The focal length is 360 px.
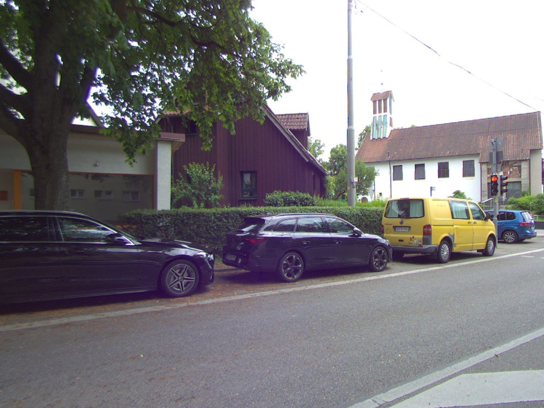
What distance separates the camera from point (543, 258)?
10788 mm

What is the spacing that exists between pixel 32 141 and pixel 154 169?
5.94 m

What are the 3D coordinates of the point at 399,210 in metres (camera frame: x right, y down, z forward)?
(4.25, 0.22, 11.75)

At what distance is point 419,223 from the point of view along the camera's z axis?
1027cm

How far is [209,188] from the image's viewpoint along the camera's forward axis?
1583cm

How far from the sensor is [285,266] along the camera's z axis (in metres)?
7.62

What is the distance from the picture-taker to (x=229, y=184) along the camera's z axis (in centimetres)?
1838

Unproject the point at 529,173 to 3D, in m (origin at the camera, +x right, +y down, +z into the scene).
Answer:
(32.80, -3.72, 43.88)

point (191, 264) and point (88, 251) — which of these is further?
point (191, 264)

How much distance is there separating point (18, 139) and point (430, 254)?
10610 mm

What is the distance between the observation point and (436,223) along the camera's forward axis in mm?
10309

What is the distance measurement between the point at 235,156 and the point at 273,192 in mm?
3319

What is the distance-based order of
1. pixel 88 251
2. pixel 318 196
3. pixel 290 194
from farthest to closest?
pixel 318 196 > pixel 290 194 > pixel 88 251

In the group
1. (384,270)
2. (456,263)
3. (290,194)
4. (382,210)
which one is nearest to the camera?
(384,270)

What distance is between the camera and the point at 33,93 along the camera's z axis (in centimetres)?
790

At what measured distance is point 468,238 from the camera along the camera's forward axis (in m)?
11.4

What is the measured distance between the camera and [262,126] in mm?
18033

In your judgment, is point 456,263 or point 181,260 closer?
point 181,260

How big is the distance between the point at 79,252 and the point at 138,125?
4377 mm

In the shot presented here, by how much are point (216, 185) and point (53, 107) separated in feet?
27.1

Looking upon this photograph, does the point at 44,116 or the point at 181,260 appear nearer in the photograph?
the point at 181,260

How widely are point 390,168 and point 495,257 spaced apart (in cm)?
4518

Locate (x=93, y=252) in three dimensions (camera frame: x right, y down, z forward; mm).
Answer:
(-2728, 722, 5706)
